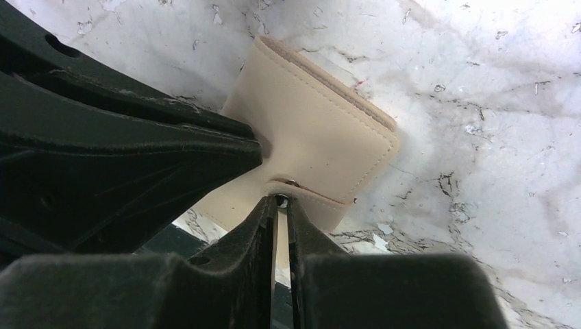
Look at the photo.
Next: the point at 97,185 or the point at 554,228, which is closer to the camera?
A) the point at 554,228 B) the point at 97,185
B
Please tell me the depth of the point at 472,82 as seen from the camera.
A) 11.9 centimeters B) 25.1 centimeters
A
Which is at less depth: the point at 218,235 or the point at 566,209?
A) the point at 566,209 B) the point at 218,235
A
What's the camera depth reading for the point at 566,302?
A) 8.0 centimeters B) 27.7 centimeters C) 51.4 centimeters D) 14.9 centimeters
D
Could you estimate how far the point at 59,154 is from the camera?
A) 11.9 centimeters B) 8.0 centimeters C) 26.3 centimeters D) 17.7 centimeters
B
